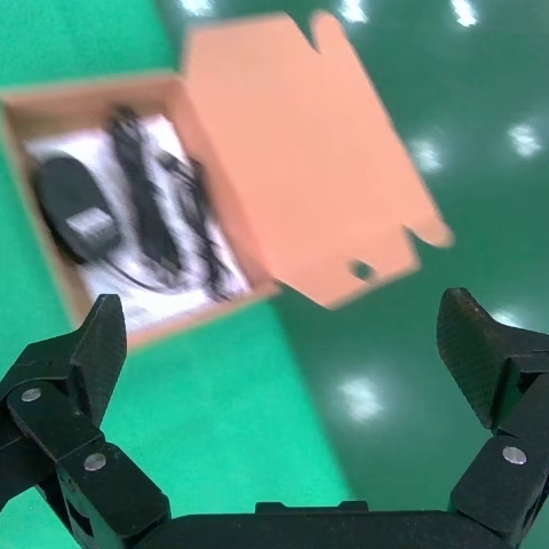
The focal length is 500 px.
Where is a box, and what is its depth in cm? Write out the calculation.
Location: (271, 105)
Endpoints: (184, 53), (261, 297)
Span in the image = sqrt((261 - 184)**2 + (297 - 53)**2) = 256 px
True span ~ 27.3 cm
Depth = focal length * true span / span in the image = 500 * 27.3 / 256 = 53.3 cm
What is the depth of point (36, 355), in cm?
11.5
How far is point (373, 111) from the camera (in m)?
0.616
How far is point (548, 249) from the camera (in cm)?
65.5
